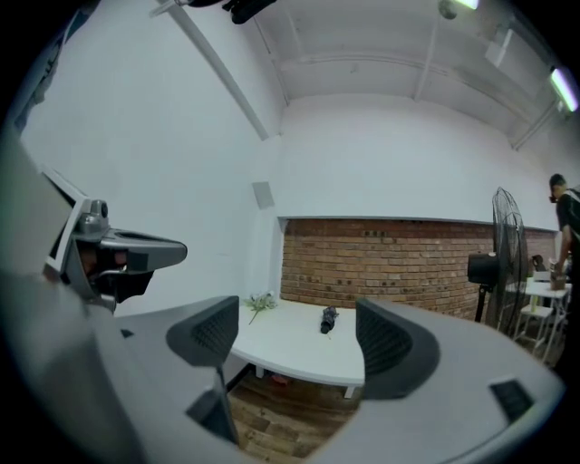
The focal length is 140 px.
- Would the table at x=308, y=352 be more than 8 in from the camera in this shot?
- yes
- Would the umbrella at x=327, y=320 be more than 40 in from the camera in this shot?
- no
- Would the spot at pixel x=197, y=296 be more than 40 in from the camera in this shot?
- no
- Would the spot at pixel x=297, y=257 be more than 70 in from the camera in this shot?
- no
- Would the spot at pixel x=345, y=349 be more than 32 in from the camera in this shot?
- no
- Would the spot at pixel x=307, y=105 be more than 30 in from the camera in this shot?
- yes
